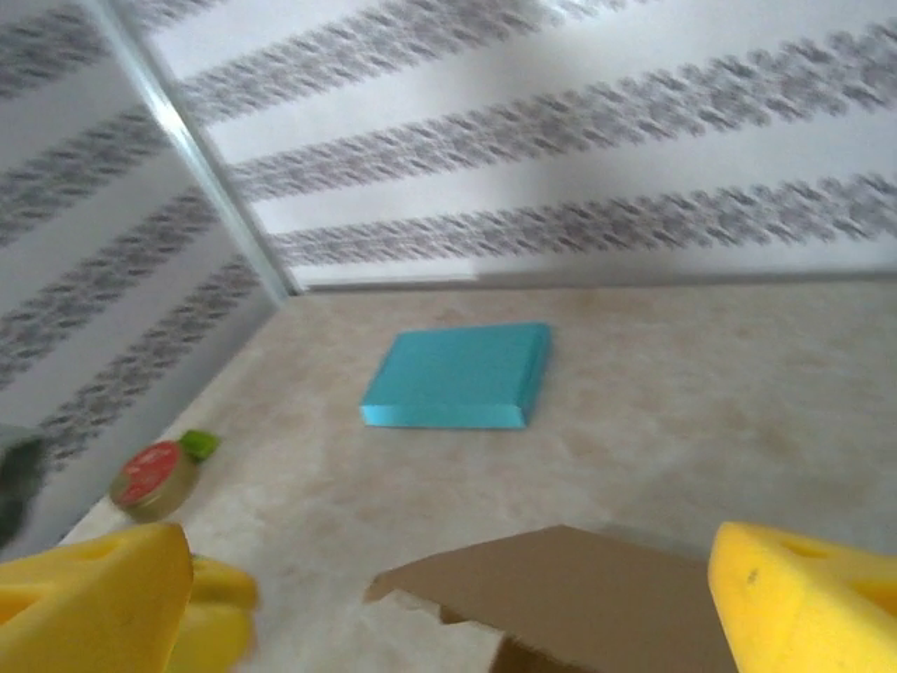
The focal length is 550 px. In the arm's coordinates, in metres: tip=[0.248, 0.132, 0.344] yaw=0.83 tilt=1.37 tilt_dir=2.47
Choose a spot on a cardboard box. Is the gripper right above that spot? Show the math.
Cardboard box: pixel (580, 602)
Where the gripper would land: below the picture
Error right in the picture ≈ 0.000 m
Error up in the picture ≈ 0.074 m
Picture right, in the arm's axes = (cos(yaw), sin(yaw)) = (cos(0.83), sin(0.83)) = (0.675, 0.738)
Picture up, in the arm's axes = (-sin(yaw), cos(yaw)) = (-0.738, 0.675)
Move = error right × picture right + error up × picture up = 0.000 × (0.675, 0.738) + 0.074 × (-0.738, 0.675) = (-0.055, 0.050) m
Target = tip + move = (0.248, 0.132) + (-0.055, 0.050) = (0.193, 0.182) m
Distance to move = √((-0.055)² + 0.050²) = 0.074 m
Lined up (within 0.02 m)? 0.074 ≥ 0.02, so no
